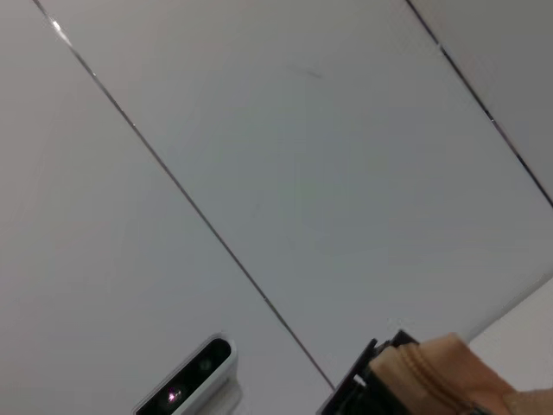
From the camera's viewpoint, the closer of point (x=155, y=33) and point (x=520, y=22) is point (x=520, y=22).
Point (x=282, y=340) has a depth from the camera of 707 millimetres.
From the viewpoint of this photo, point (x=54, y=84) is 676 millimetres away.
